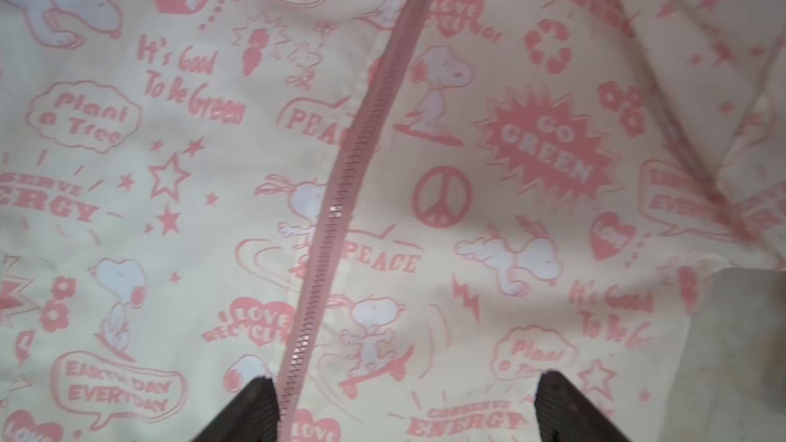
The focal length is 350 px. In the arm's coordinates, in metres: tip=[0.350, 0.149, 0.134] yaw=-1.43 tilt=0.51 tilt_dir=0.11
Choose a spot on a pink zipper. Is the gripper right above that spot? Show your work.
Pink zipper: at (376, 104)
Spot straight below the gripper: (400, 311)
Offset right in the image ≈ -0.014 m
Offset up in the image ≈ 0.112 m
Image right, in the arm's axes = (cos(yaw), sin(yaw)) = (cos(-1.43), sin(-1.43)) = (0.140, -0.990)
Image up, in the arm's axes = (-sin(yaw), cos(yaw)) = (0.990, 0.140)
Move = offset right × image right + offset up × image up = -0.014 × (0.140, -0.990) + 0.112 × (0.990, 0.140) = (0.109, 0.030) m
Target = tip + move = (0.350, 0.149) + (0.109, 0.030) = (0.459, 0.179) m
Length of the move = √(0.109² + 0.030²) = 0.113 m
Lined up (within 0.02 m)? 0.113 ≥ 0.02, so no
